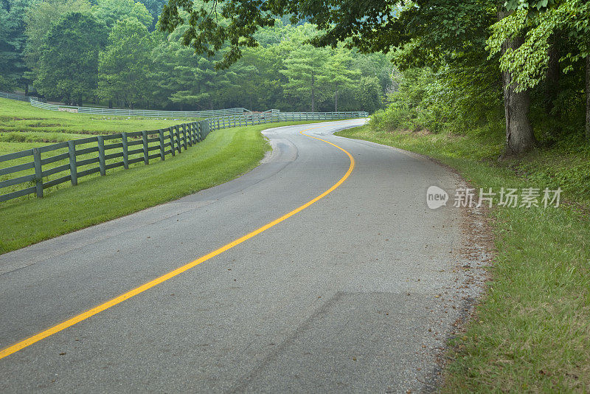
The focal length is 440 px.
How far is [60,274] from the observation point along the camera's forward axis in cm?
568

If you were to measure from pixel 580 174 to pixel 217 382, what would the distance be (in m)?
9.92

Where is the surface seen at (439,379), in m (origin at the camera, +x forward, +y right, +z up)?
(3.24, 1.06, -1.34)

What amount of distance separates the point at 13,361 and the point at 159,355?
1.18 m

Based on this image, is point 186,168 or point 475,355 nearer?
point 475,355

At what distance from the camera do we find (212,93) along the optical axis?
234 ft

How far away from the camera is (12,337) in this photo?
4.02 meters

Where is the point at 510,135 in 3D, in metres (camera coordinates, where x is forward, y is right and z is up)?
(13.79, 6.72, 1.92)

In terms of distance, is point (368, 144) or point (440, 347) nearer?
point (440, 347)

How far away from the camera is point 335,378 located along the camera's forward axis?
129 inches

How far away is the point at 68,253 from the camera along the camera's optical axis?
666 centimetres

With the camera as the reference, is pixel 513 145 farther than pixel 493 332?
Yes

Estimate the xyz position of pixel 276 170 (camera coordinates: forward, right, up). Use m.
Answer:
(16.00, -0.65, 0.97)

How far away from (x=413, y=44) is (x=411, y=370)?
697 inches

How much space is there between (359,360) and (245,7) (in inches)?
677

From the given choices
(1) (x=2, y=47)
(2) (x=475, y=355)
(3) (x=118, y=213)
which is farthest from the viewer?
(1) (x=2, y=47)

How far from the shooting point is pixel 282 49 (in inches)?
2911

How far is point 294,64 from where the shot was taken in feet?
228

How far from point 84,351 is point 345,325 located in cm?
227

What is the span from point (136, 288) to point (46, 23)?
91554 mm

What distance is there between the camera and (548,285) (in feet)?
14.9

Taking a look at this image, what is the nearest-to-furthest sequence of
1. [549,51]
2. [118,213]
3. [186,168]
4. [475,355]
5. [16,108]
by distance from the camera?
[475,355], [118,213], [549,51], [186,168], [16,108]

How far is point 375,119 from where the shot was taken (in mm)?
38594
